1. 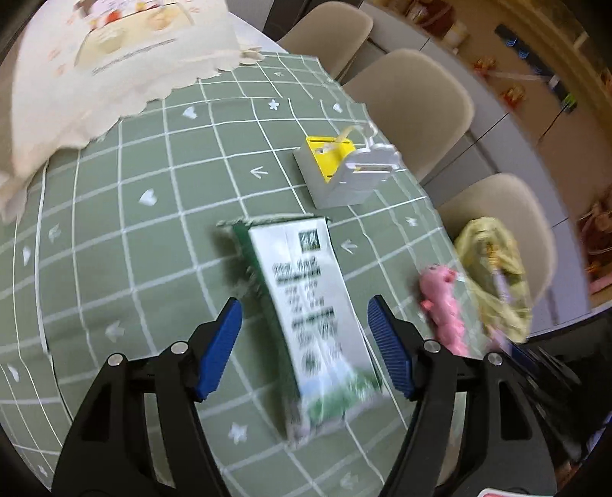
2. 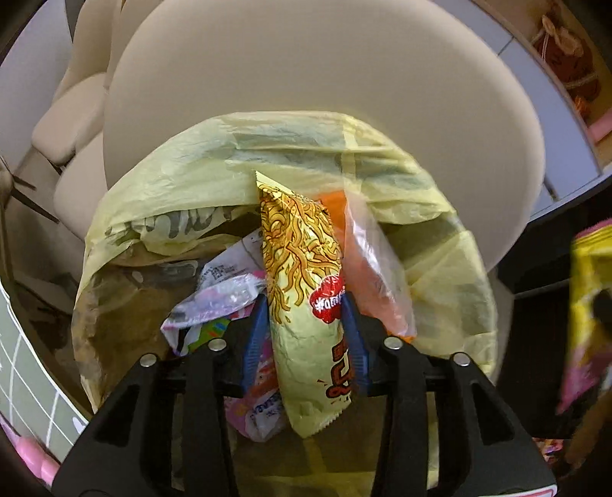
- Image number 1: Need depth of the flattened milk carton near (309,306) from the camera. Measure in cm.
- The flattened milk carton near (309,306) is at a depth of 14.6 centimetres.
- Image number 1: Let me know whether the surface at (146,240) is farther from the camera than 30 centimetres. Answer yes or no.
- no
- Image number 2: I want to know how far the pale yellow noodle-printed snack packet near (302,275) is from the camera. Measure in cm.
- The distance from the camera to the pale yellow noodle-printed snack packet near (302,275) is 10.5 centimetres.
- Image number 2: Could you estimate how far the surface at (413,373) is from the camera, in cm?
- The z-distance from the camera to the surface at (413,373) is 6.2 centimetres.
